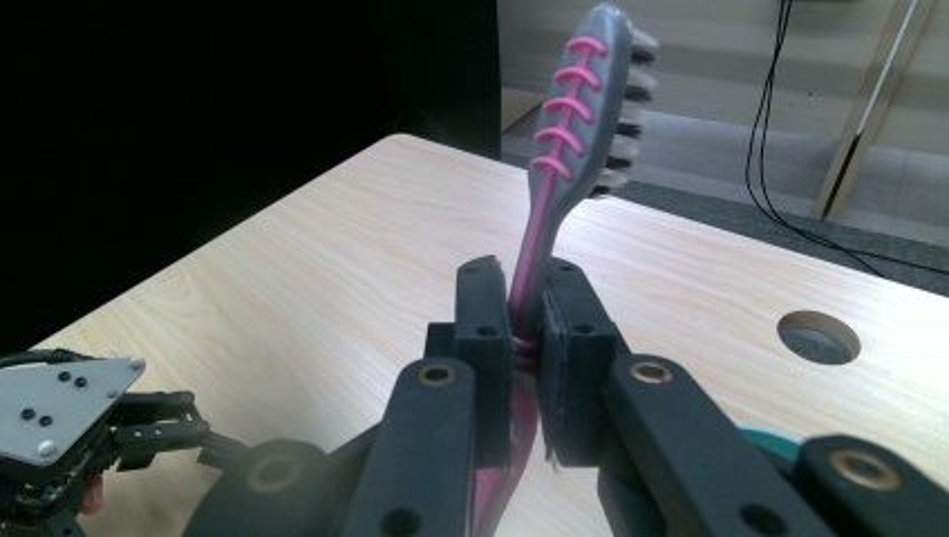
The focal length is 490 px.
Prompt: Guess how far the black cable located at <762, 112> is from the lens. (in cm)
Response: It's 126.0 centimeters away.

